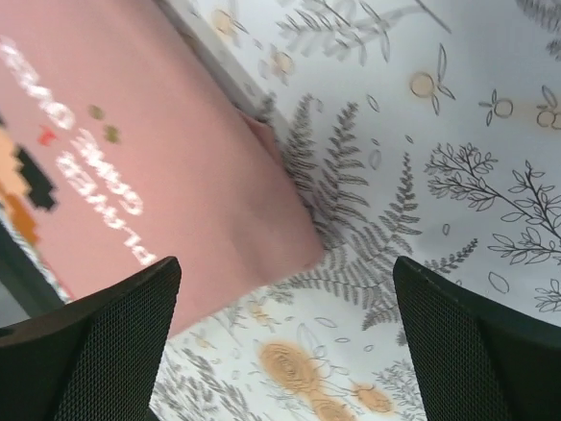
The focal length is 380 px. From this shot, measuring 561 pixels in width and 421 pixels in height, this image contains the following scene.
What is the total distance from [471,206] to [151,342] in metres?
0.122

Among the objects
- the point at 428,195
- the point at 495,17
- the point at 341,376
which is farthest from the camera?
the point at 341,376

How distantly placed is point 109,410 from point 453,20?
149mm

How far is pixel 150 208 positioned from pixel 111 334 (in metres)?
0.120

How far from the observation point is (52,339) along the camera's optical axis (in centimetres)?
7.1

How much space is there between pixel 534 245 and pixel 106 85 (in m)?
0.198

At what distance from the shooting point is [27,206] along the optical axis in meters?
0.246

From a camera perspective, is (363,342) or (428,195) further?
(363,342)

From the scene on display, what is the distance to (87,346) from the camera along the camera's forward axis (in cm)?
8.2

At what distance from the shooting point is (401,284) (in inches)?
5.47

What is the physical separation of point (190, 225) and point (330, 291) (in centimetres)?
8.0

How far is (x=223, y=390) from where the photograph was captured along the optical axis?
0.979ft

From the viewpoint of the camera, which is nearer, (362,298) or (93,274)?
(362,298)

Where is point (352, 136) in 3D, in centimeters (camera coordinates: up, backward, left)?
(3.0, -15.3, -2.9)

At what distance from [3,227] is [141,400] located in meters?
0.371

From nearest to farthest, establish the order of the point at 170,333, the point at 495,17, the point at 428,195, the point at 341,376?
the point at 495,17, the point at 428,195, the point at 341,376, the point at 170,333

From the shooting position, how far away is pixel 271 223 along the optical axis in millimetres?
167

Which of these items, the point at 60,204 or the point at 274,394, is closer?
the point at 60,204

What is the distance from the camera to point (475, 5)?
4.51 inches

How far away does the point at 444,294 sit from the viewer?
0.100m

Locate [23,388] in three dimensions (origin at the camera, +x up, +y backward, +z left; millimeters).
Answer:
(-30, -63, 43)

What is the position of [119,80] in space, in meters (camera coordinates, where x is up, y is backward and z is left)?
(0.061, -0.178, 0.075)

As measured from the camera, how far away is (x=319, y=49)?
145mm
